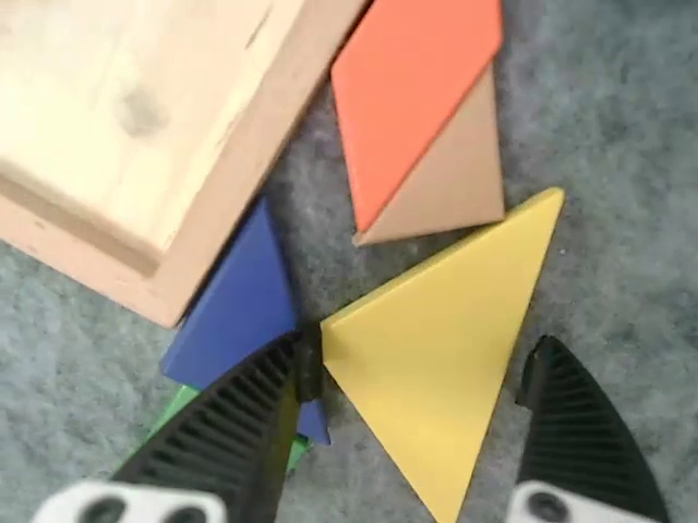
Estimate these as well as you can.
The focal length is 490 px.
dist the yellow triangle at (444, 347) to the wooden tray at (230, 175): 6.5 cm
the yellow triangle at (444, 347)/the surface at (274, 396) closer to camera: the surface at (274, 396)
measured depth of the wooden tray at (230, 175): 10.7 cm
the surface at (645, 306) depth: 12.6 cm
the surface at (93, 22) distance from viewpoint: 10.5 cm
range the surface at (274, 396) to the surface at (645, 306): 9.6 cm
